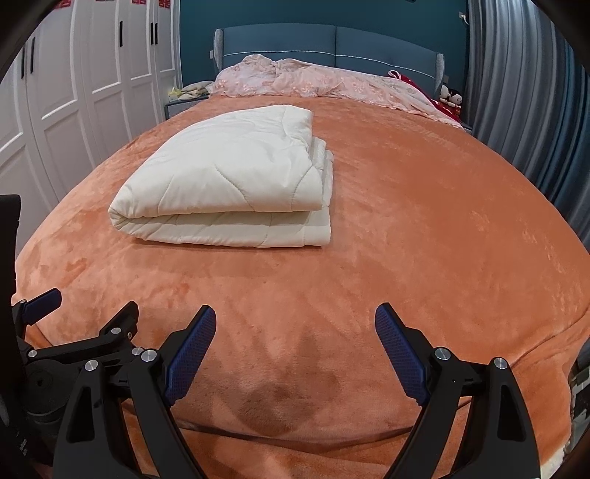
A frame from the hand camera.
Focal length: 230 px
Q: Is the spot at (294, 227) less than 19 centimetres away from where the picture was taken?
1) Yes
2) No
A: 2
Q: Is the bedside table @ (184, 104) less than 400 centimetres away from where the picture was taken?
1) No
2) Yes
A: 2
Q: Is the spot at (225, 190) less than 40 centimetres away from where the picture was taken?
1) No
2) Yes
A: 2
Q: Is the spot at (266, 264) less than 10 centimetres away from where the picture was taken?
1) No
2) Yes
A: 1
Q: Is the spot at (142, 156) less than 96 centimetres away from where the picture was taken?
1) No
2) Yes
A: 2
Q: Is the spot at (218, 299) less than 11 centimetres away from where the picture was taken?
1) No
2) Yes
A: 1
